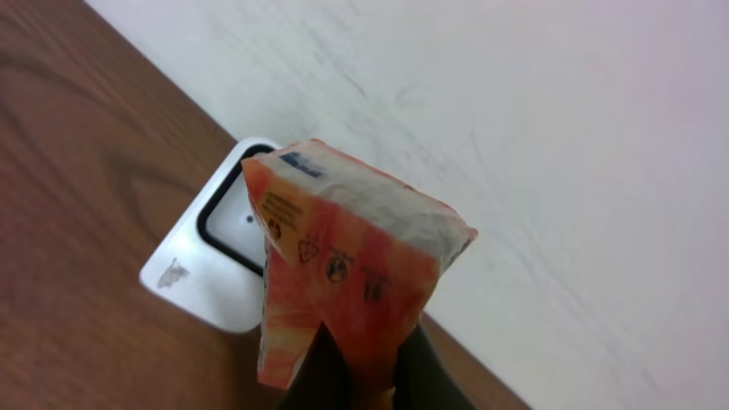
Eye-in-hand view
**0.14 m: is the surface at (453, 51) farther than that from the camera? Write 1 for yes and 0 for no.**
1

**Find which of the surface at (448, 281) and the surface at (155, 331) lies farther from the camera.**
The surface at (448, 281).

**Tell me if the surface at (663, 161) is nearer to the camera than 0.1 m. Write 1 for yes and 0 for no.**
0

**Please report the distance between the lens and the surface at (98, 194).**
0.266 m.

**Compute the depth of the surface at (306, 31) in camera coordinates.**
0.276 m.

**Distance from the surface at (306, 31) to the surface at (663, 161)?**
0.265 m.

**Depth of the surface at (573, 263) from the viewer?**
0.320 m.

